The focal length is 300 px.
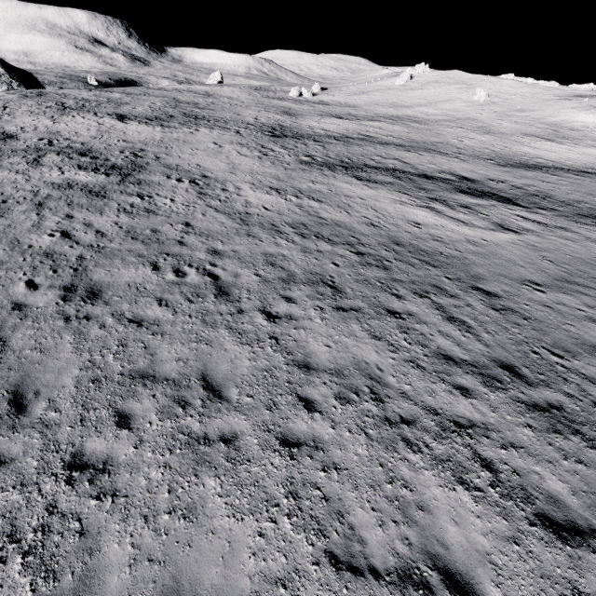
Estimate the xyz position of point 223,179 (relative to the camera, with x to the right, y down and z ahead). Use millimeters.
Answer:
(-5192, -8224, 20641)

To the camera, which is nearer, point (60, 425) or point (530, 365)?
point (60, 425)

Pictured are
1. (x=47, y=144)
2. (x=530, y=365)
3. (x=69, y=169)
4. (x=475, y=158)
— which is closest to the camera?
(x=530, y=365)

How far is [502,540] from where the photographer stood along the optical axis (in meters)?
5.28

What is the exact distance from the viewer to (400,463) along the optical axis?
6203 mm

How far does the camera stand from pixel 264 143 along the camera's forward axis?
31719 mm

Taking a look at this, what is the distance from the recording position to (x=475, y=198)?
866 inches

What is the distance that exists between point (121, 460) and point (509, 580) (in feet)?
23.3

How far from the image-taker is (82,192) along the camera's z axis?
16594mm

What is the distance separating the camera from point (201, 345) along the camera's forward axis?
8.32m

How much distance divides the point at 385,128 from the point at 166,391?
175ft

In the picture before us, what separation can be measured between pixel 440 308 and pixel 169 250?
10.8m

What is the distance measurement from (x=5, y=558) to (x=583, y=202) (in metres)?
35.1

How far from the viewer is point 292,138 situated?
1411 inches

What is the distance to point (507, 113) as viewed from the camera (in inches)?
2327

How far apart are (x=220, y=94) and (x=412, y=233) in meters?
75.2

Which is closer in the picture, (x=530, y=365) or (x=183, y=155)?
(x=530, y=365)

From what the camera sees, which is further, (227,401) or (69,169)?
(69,169)

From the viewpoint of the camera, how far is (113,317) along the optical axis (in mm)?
8938

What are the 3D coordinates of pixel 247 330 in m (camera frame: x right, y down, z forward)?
(-1.53, 0.97, 8.97)

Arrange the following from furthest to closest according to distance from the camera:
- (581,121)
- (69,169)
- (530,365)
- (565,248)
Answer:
(581,121) > (69,169) > (565,248) > (530,365)

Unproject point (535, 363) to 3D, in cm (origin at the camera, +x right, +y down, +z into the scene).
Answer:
(707, 195, 886)

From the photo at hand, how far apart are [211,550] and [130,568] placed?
120cm
